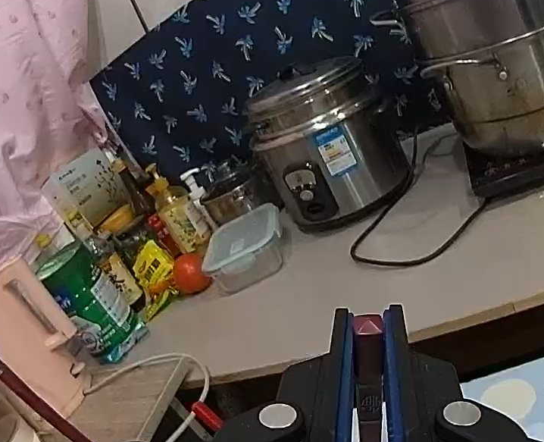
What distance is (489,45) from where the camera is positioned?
518mm

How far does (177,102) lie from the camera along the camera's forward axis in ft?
3.716

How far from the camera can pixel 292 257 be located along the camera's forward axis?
2.693 feet

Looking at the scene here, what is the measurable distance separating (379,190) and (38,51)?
0.846m

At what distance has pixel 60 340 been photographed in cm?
66.8

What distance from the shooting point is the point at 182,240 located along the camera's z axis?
1.029m

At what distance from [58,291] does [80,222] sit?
20.7 centimetres

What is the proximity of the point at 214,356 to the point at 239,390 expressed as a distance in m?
0.060

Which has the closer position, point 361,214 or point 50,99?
point 361,214

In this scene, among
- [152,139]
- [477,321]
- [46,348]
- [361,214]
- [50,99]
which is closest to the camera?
[477,321]

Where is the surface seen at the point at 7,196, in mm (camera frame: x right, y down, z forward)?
(-588, -47, 913)

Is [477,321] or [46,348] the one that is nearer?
[477,321]

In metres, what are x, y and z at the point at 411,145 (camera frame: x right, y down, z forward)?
(0.304, -0.166, 0.991)

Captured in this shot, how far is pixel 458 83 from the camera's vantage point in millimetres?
583

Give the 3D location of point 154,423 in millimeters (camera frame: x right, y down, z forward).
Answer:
(-160, 257, 555)

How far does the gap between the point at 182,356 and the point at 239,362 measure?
0.103 metres

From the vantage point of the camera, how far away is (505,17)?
19.36 inches

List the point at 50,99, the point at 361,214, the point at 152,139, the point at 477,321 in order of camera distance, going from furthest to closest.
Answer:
the point at 152,139 → the point at 50,99 → the point at 361,214 → the point at 477,321

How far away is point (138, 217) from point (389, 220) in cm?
56.5

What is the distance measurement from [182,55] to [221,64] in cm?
10.5

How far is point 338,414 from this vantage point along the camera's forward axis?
7.9cm

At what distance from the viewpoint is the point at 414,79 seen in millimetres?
936

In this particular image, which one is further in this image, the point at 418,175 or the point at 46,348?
the point at 418,175
